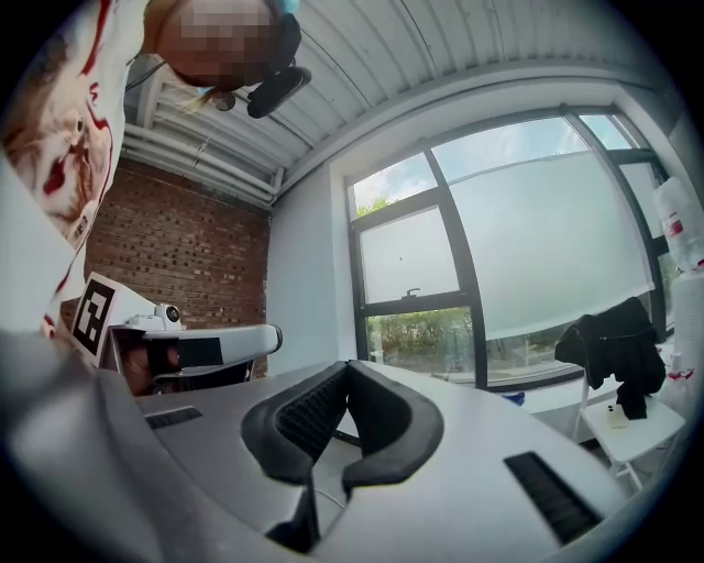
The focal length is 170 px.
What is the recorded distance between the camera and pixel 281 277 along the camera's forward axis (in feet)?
5.76

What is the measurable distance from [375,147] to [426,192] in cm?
74.7

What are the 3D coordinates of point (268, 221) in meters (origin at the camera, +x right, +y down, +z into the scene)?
(-1.154, -0.791, 2.115)

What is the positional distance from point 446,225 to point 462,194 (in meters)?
0.35

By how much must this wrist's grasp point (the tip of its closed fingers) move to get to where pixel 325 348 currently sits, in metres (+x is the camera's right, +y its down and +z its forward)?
(-0.203, 0.500, 1.140)

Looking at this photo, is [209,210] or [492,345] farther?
[209,210]

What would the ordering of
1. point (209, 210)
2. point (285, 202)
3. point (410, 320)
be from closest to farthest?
point (410, 320) < point (209, 210) < point (285, 202)

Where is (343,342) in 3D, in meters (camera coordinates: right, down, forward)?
(-0.061, 0.500, 1.237)

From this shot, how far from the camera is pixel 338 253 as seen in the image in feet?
4.59

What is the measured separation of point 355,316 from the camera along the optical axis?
1427 millimetres

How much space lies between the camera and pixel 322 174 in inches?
64.47

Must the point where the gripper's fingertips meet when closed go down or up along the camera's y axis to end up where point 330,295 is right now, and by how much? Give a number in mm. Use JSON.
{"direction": "down", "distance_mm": 82}

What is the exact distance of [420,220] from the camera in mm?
1291

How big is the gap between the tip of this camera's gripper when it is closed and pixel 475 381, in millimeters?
1243

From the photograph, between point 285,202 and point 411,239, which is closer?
point 411,239

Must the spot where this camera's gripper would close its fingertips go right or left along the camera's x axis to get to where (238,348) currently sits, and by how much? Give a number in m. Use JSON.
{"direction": "left", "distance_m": 0.084}

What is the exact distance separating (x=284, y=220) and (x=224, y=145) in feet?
3.97

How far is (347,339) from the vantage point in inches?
50.35

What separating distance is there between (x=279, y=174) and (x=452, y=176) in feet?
6.52

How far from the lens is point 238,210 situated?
1.75 meters

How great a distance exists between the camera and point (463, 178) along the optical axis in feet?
3.70

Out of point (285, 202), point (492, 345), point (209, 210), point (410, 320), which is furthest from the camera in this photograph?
point (285, 202)

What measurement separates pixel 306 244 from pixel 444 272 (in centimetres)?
124.8

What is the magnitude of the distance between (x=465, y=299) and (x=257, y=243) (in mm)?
2255

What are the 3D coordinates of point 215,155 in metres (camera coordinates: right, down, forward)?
(-1.629, -1.465, 1.369)

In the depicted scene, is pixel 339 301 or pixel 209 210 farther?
pixel 209 210

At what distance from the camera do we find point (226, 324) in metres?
1.45
